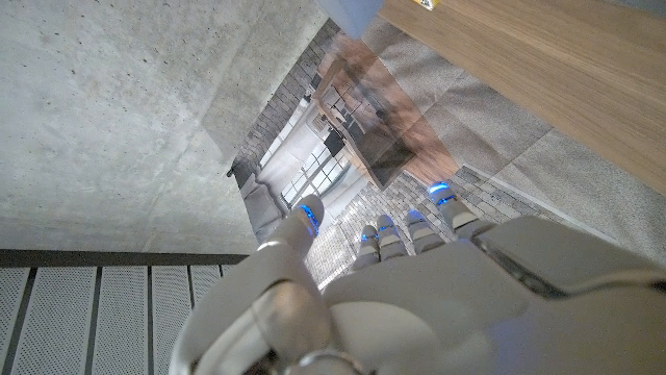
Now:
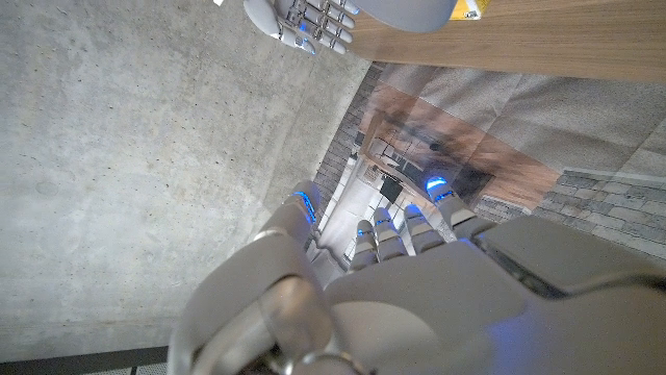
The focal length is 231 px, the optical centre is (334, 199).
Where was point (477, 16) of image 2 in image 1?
[429, 6]
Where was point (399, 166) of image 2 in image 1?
[346, 122]
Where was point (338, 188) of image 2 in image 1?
[286, 127]
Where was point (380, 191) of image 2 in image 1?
[324, 142]
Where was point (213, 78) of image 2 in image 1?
out of view
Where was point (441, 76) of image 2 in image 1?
[402, 43]
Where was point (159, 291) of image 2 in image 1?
[65, 193]
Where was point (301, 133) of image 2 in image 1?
[254, 55]
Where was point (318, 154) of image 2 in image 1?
[271, 84]
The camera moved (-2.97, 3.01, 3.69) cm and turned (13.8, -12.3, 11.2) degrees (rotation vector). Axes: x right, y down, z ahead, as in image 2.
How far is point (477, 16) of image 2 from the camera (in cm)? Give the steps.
In image 1: (429, 6)
Lens distortion: small, but non-square pixels can throw off triangulation
Estimated depth ≈ 31.4 cm
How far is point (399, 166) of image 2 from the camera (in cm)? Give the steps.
In image 1: (346, 122)
Lens distortion: small, but non-square pixels can throw off triangulation
Estimated depth ≈ 71.7 cm
